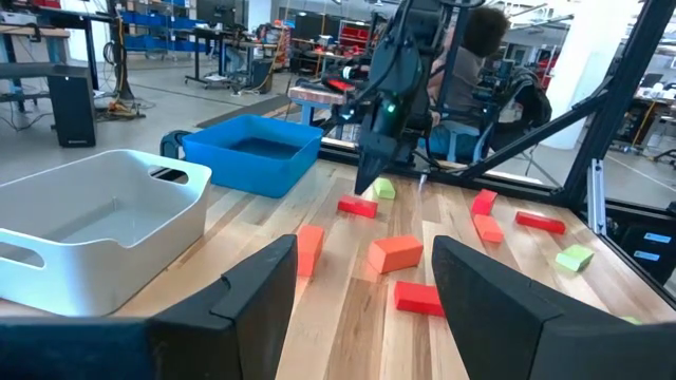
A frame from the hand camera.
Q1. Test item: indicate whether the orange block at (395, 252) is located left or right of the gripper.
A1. right

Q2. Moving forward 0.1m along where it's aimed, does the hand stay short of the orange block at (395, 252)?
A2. yep

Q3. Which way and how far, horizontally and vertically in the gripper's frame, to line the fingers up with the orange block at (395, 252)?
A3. 0.054m to the right, 0.148m down

